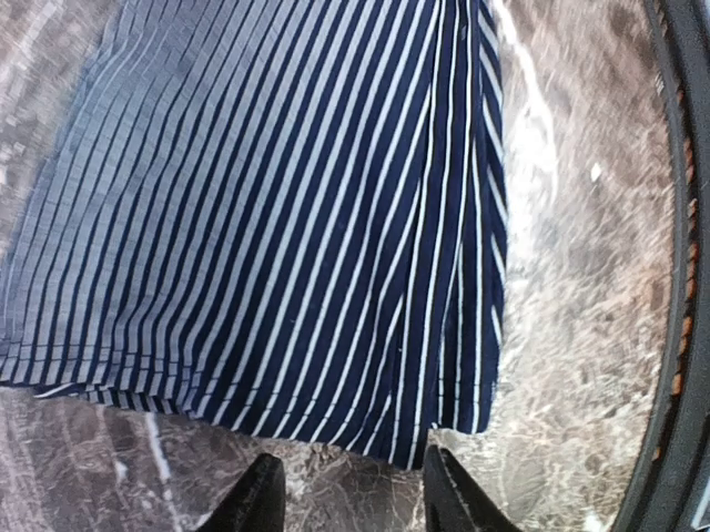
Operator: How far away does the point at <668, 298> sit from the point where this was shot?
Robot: Its depth is about 11.3 centimeters.
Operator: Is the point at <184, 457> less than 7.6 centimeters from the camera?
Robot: Nope.
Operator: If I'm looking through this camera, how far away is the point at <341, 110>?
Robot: 12.5 centimeters from the camera.
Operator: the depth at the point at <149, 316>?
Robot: Its depth is about 12.9 centimeters.
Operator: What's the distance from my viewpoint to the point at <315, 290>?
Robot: That's 12.3 centimeters.
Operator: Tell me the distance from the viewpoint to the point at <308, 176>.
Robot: The camera is 12.5 centimeters from the point at <308, 176>.
